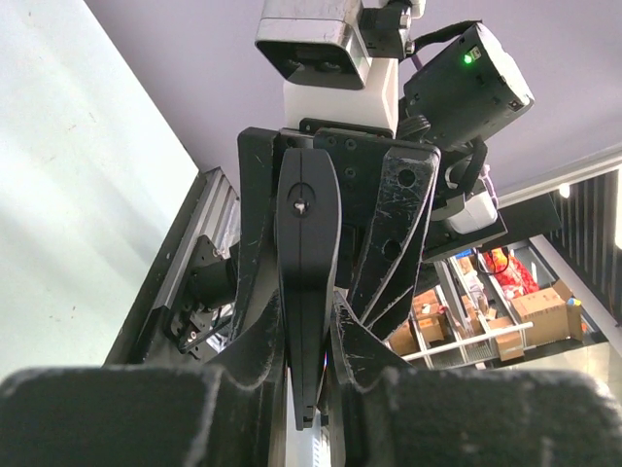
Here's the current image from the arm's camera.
Operator: How far back from the lens is the point at (77, 29) in inches?
Robot: Estimated at 19.7 inches.
Operator: The point at (23, 321) is how far from the camera in inches?
Robot: Roughly 12.3 inches from the viewpoint.
Operator: what is distance of the point at (604, 186) to the camera
Measure in inches.
Robot: That's 129.4 inches.
Operator: Give the depth of the point at (567, 232) relative to the camera. Measure in inches.
Robot: The camera is 158.2 inches from the point at (567, 232).
Operator: Distance of the point at (128, 274) from camera < 8 inches? Write 1 for yes and 0 for no.
Robot: 0
